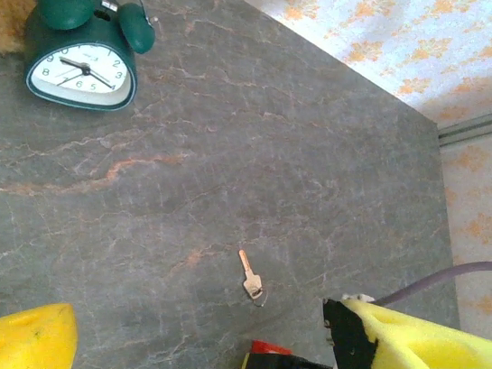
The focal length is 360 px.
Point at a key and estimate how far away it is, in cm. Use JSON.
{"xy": [250, 279], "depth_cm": 37.9}
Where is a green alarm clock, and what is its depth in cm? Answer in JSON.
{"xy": [87, 47], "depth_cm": 24.9}
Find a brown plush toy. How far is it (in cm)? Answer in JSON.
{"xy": [5, 12], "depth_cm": 26.4}
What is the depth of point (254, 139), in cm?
42.5
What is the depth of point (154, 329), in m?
0.313
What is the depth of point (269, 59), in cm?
47.1
